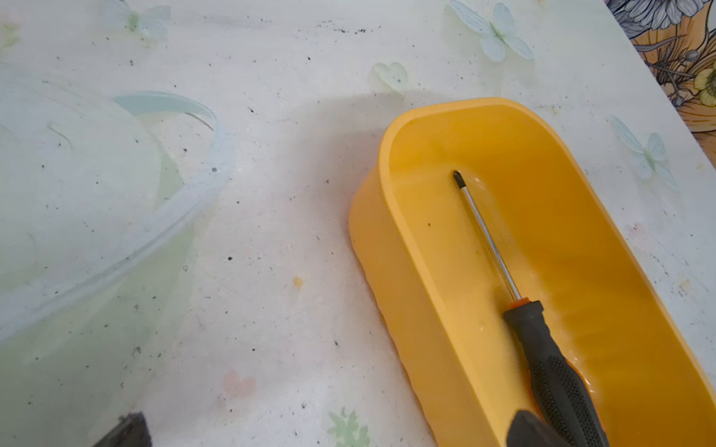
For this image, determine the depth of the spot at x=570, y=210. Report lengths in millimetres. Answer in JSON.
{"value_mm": 271}
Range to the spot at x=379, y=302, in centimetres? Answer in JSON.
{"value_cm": 22}
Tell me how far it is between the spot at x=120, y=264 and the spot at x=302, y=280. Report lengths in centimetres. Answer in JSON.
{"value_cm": 9}
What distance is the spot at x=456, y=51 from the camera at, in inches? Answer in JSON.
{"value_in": 15}
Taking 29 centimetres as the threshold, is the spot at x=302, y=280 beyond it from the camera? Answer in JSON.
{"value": false}
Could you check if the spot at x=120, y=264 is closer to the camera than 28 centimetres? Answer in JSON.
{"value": true}
